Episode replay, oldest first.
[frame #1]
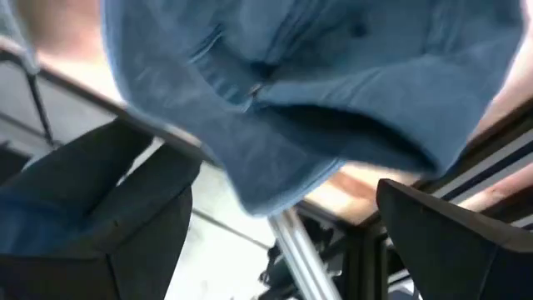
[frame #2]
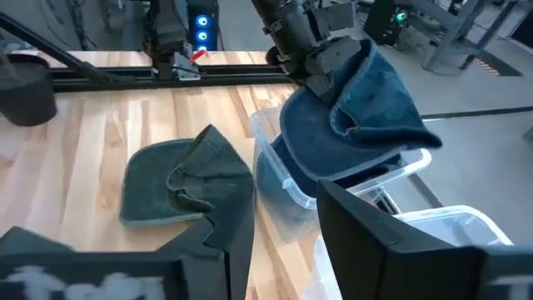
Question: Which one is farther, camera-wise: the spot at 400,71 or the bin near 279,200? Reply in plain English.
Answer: Of the spot at 400,71 and the bin near 279,200, the one farther from the camera is the spot at 400,71.

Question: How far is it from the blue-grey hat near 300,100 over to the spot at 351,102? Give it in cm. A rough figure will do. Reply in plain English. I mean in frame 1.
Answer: Measured point to point, the blue-grey hat near 300,100 and the spot at 351,102 are 3 centimetres apart.

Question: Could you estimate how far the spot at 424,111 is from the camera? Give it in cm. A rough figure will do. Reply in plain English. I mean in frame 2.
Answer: The estimated depth of the spot at 424,111 from the camera is 247 centimetres.

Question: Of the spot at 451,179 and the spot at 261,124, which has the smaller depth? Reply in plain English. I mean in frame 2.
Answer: When the spot at 451,179 and the spot at 261,124 are compared by distance to the camera, the closer is the spot at 261,124.

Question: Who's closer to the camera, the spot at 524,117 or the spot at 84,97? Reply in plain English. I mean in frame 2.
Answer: Of the spot at 84,97 and the spot at 524,117, the one nearer the lens is the spot at 84,97.

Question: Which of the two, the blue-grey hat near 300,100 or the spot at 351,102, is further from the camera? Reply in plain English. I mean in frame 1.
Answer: Checking the blue-grey hat near 300,100 against the spot at 351,102, the farther from the camera turns out to be the blue-grey hat near 300,100.

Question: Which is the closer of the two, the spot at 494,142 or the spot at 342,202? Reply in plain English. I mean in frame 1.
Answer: Between the spot at 494,142 and the spot at 342,202, the one that comes first in depth is the spot at 494,142.

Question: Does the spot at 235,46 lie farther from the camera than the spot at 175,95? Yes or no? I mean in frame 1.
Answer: No

